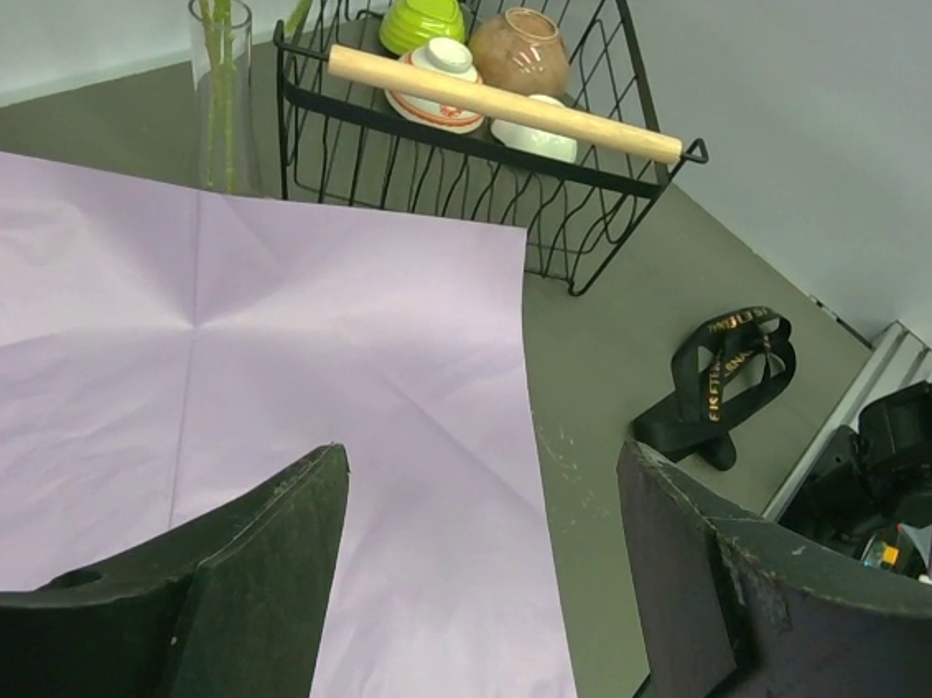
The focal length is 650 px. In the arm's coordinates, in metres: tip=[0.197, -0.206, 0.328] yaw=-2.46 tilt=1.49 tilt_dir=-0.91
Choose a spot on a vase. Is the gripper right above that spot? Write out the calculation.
Vase: at (221, 20)
Where the gripper would land: (345, 689)
Offset right in the image: about -0.134 m
Offset up in the image: about 0.314 m
Image right, in the arm's axes = (cos(yaw), sin(yaw)) = (cos(-2.46), sin(-2.46)) = (-0.777, -0.630)
Image up, in the arm's axes = (-sin(yaw), cos(yaw)) = (0.630, -0.777)
Move = offset right * image right + offset up * image up = -0.134 * (-0.777, -0.630) + 0.314 * (0.630, -0.777) = (0.302, -0.160) m
Target = tip + move = (0.197, -0.206) + (0.302, -0.160) = (0.499, -0.366) m
Length of the move = sqrt(0.302^2 + (-0.160)^2) = 0.342 m
Lined up (within 0.02 m)? 0.342 >= 0.02, so no
